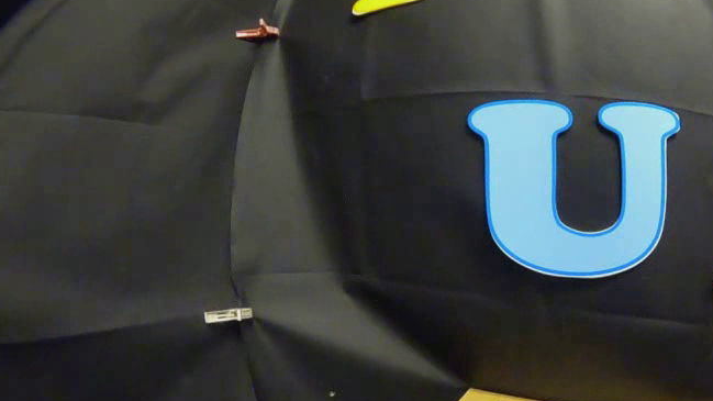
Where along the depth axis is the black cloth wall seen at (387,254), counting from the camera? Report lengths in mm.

I'd say 659mm.

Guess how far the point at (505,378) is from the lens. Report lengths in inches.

Around 22.7in.

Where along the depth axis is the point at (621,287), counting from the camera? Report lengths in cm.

That's 41.7cm.

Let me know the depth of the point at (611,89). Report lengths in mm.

Roughly 427mm from the viewpoint.

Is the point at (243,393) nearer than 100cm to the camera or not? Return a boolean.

true

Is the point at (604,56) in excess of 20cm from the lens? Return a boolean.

true

